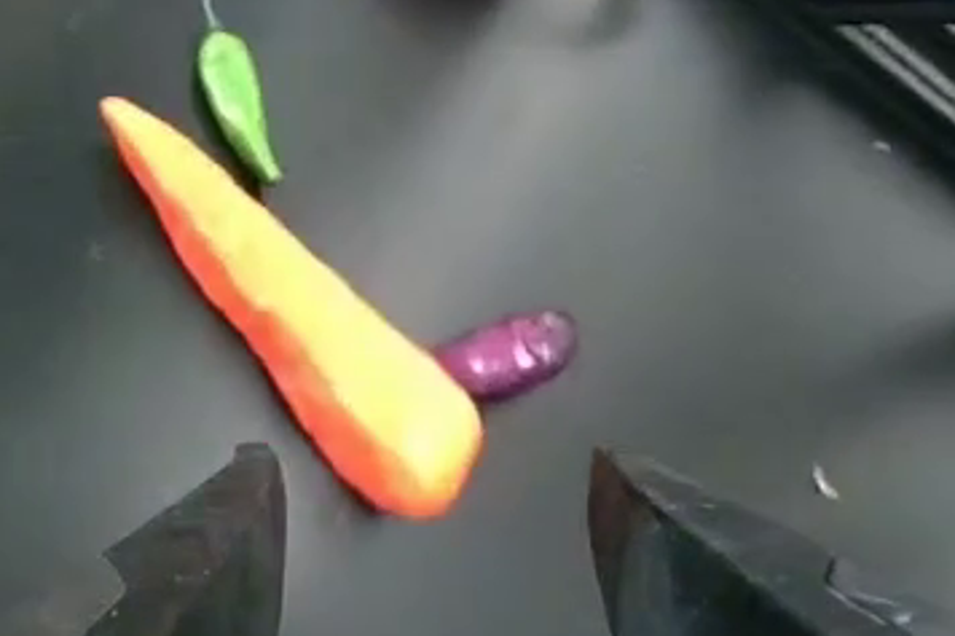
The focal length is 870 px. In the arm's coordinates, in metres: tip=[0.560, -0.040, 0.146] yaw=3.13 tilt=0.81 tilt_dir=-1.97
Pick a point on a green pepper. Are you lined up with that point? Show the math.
Green pepper: pixel (226, 57)
Where the gripper would land if lowered vertically: (206, 588)
Offset right in the picture ~ -0.009 m, ignoring height (the point only appears right of the landing spot because of the viewpoint)
Offset up in the picture ~ 0.154 m
Picture right, in the arm's axes = (cos(yaw), sin(yaw)) = (cos(3.13), sin(3.13)) = (-1.000, 0.012)
Picture up, in the arm's axes = (-sin(yaw), cos(yaw)) = (-0.012, -1.000)
Move = offset right * picture right + offset up * picture up = -0.009 * (-1.000, 0.012) + 0.154 * (-0.012, -1.000) = (0.007, -0.154) m
Goal = tip + move = (0.560, -0.040) + (0.007, -0.154) = (0.567, -0.194) m
Distance to move = sqrt(0.007**2 + (-0.154)**2) = 0.154 m
Lined up (within 0.02 m)? 0.154 >= 0.02, so no
